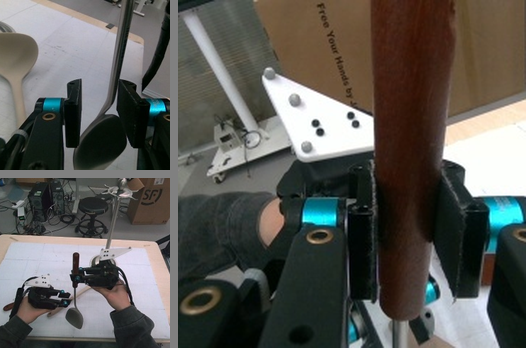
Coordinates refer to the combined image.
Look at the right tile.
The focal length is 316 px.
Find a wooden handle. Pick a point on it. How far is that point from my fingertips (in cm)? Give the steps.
Where the fingertips would meet: pixel (396, 191), depth ≈ 11.2 cm
Wooden handle: pixel (412, 145), depth ≈ 8.4 cm
Ahead = object depth - fingertip depth = 8.4 - 11.2 = -2.8 cm
Right of the fingertips ≈ 0.2 cm
Down from the fingertips ≈ -1.4 cm
Total distance = √(ahead² + right² + down²) = √((-2.8)² + 0.2² + (-1.4)²) = 3.1 cm
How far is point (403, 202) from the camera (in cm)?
9.2
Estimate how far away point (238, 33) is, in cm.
231.2
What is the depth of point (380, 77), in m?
0.079
